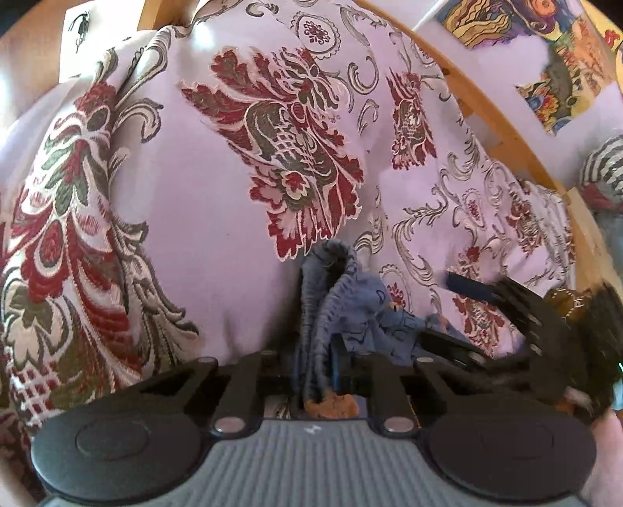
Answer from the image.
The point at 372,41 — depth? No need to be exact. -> 0.30 m.
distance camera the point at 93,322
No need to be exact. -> 0.07 m.
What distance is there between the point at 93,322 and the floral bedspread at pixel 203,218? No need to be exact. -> 0.06 m.
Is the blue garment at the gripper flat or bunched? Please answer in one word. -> Bunched
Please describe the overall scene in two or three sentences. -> A gripper with dark fingers and a ribbed grey base is positioned over a pale pinkish-lilac fabric decorated with red, green and gold floral motifs. A bunched blue garment lies at the gripper, and a dark, blurred object is visible at the right. Curved wooden edging and colourful pictures appear towards the top of the view.
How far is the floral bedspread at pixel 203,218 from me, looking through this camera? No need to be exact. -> 0.11 m.
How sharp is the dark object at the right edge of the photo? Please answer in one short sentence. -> The dark object at the right edge appears blurred.
